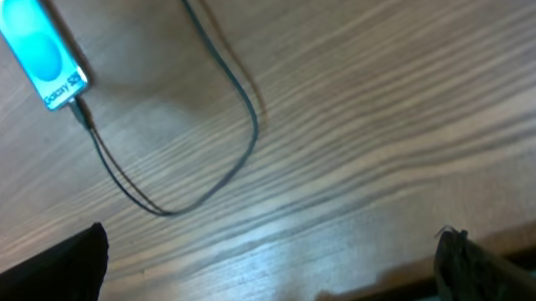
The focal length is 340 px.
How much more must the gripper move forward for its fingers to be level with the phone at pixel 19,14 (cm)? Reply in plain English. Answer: Projected onto the approach axis, the distance from the fingertips to the phone at pixel 19,14 comes to 28.7cm.
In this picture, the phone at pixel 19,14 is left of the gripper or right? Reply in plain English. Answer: Aligning the TCP with the phone at pixel 19,14 requires a shift to the left.
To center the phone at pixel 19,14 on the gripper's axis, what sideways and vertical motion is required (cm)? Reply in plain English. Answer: Aligning the claw with the phone at pixel 19,14 in the gripper frame takes 26.1cm left and 2.8cm up.
